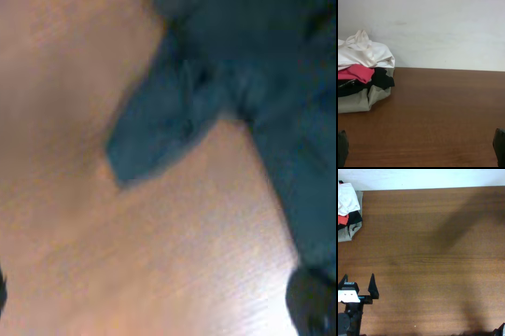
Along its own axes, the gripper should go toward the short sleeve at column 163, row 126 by 12mm to the right and 4mm up.
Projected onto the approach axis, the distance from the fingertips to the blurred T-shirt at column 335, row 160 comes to 130mm.
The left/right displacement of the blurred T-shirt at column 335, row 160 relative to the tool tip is 137mm to the right.
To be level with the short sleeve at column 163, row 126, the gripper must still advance 147mm.
